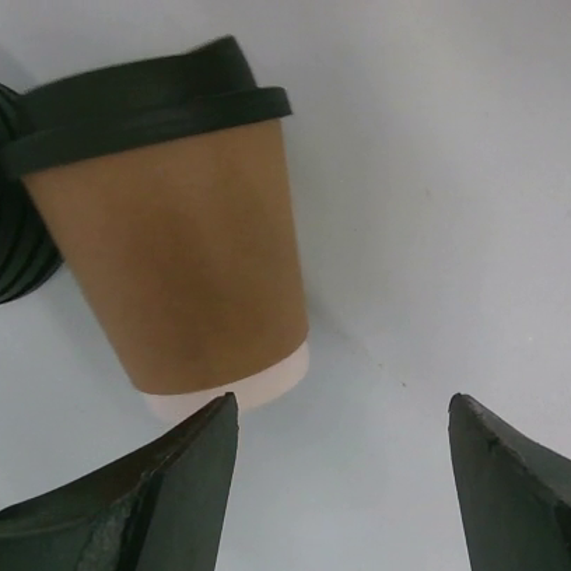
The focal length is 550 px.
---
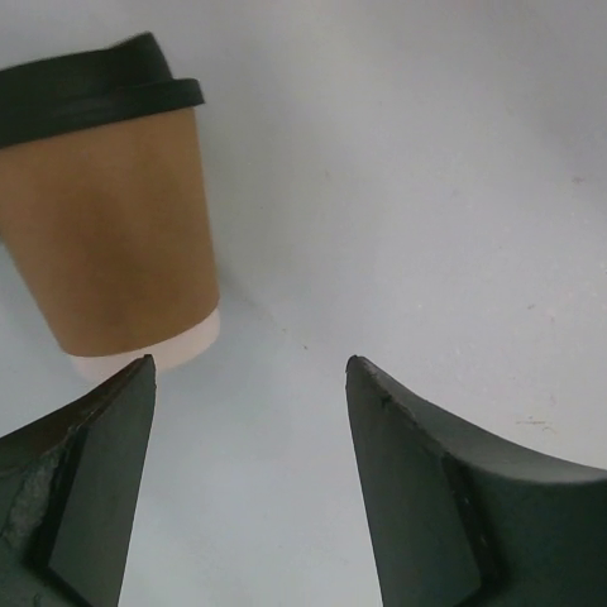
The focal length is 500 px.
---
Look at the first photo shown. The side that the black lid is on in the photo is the left.
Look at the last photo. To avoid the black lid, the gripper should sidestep right.
